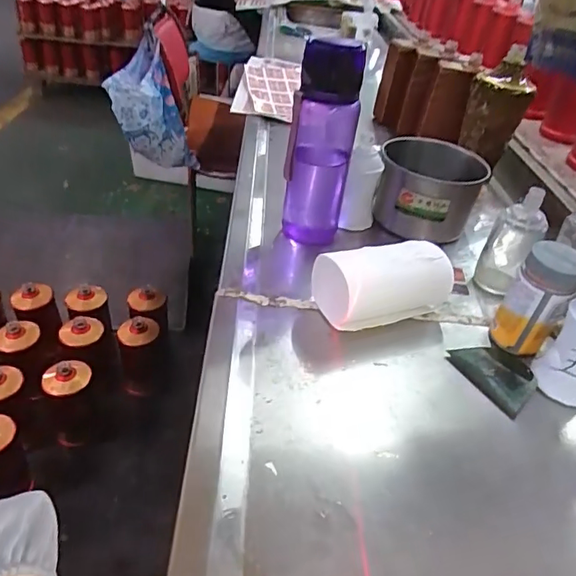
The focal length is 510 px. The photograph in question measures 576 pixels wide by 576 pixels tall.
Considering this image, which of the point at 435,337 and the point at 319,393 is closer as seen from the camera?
the point at 319,393

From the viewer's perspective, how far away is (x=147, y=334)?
3.403 feet

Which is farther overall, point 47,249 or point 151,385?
point 47,249

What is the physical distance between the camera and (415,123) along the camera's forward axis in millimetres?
958

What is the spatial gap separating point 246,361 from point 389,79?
0.833m

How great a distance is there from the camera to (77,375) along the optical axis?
37.60 inches

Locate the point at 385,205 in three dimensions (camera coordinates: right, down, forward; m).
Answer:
(0.128, -0.109, 0.668)

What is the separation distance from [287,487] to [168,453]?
2.362ft

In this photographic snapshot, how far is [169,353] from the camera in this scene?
1.167 m

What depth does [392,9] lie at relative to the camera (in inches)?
85.45

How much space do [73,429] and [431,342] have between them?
810 millimetres

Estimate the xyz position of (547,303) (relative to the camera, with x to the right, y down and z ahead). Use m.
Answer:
(0.238, 0.014, 0.469)

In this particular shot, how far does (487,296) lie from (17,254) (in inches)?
64.98

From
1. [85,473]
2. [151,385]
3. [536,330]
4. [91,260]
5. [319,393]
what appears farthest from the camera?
[91,260]

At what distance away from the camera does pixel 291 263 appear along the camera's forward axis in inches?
24.25

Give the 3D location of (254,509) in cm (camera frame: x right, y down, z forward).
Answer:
(-2.3, 15.2, 35.0)

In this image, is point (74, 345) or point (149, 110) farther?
point (149, 110)

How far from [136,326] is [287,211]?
0.553m

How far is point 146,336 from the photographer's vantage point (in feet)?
3.403

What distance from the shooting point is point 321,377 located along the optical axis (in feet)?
1.497

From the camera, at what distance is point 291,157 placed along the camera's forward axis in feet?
1.970

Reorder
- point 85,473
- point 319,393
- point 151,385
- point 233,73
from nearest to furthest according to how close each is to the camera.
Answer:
point 319,393 → point 85,473 → point 151,385 → point 233,73

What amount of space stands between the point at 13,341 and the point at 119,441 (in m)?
0.291
